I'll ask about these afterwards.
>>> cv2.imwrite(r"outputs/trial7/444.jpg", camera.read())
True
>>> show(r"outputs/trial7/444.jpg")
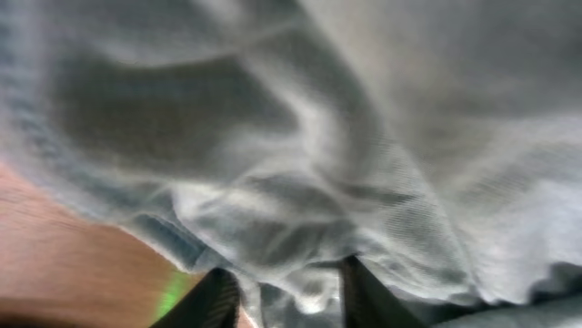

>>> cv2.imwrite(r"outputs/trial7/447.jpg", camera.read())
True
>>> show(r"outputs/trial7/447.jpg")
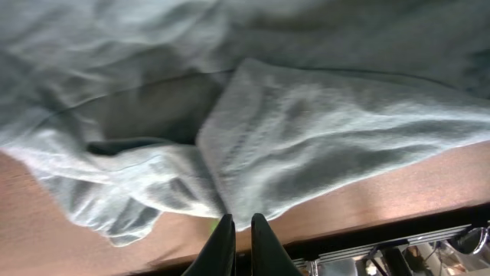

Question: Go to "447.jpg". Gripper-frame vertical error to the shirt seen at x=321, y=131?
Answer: Up: 36 millimeters.

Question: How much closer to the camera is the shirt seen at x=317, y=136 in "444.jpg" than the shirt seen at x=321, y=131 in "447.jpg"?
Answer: 24 millimeters.

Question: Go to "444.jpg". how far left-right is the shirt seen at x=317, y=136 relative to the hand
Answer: Right: 6 millimeters.

